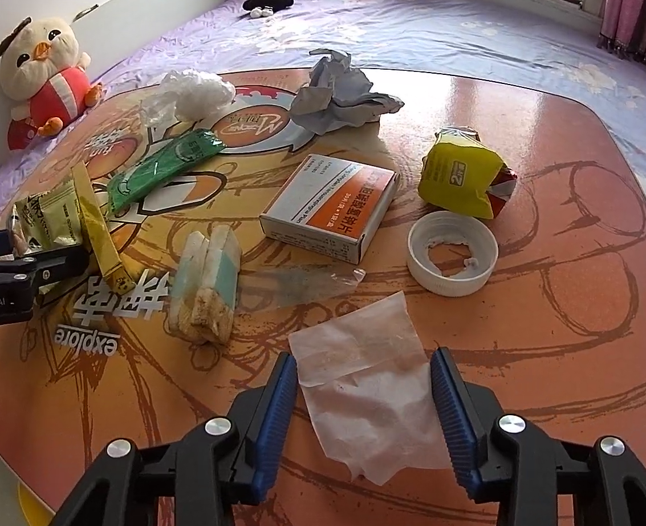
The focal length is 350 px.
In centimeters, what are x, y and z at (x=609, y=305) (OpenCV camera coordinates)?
(13.3, 2.0, 12.3)

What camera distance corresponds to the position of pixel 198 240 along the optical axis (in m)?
0.15

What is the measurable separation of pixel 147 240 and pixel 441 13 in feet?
4.78

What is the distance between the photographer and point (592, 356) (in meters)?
0.11

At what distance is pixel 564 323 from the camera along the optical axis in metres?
0.12

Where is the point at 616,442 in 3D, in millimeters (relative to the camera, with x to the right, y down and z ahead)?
(66, 42, 51)

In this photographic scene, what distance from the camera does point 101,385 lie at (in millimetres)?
135

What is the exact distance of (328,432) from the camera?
111 millimetres

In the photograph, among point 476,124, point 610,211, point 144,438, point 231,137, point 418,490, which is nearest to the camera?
point 418,490

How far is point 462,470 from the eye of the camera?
0.230 feet

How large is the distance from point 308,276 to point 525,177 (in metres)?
0.14

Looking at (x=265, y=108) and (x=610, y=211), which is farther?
(x=265, y=108)

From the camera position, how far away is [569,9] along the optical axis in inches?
36.08

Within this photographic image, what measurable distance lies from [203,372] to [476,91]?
0.28m

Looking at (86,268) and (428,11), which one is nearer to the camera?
(86,268)

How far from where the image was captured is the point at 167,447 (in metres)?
0.07

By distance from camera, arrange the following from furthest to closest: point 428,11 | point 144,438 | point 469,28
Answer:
point 428,11
point 469,28
point 144,438

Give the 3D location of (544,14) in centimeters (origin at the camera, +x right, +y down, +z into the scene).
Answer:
(91.6, -110.7, 101.0)

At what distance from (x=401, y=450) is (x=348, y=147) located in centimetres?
17.4

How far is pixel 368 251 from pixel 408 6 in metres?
1.50

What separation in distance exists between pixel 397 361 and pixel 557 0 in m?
1.70

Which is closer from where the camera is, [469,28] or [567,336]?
[567,336]

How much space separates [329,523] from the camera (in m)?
0.10
